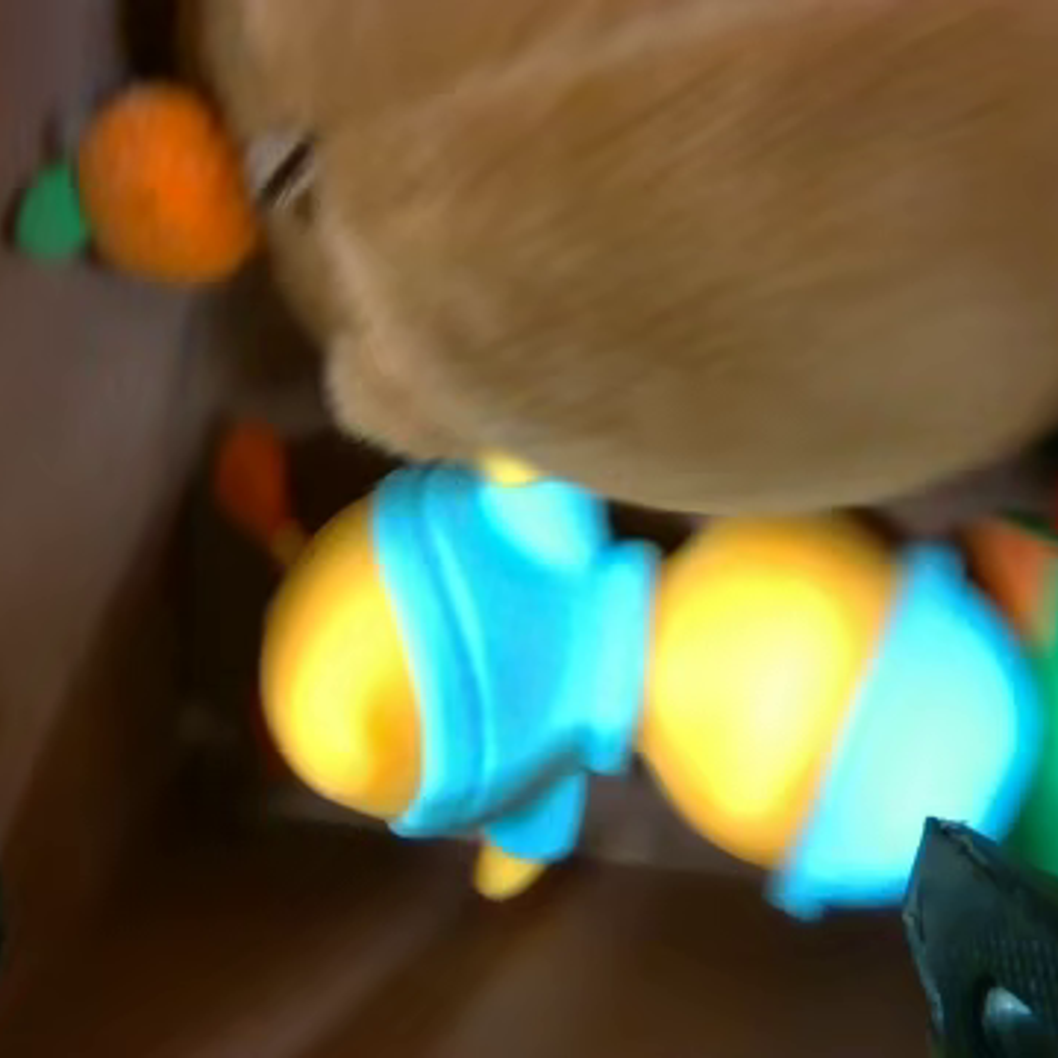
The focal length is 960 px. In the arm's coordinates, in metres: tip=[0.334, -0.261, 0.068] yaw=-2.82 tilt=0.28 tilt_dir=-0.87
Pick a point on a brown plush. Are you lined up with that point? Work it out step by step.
Brown plush: pixel (727, 251)
Spot straight below the gripper: (471, 757)
Offset right in the image ~ 0.023 m
Offset up in the image ~ 0.059 m
Image right, in the arm's axes = (cos(yaw), sin(yaw)) = (cos(-2.82), sin(-2.82)) = (-0.949, -0.316)
Image up, in the arm's axes = (-sin(yaw), cos(yaw)) = (0.316, -0.949)
Move = offset right * image right + offset up * image up = 0.023 * (-0.949, -0.316) + 0.059 * (0.316, -0.949) = (-0.003, -0.063) m
Target = tip + move = (0.334, -0.261) + (-0.003, -0.063) = (0.331, -0.324) m
Distance to move = sqrt((-0.003)**2 + (-0.063)**2) = 0.063 m
Lined up (within 0.02 m)? 0.063 >= 0.02, so no
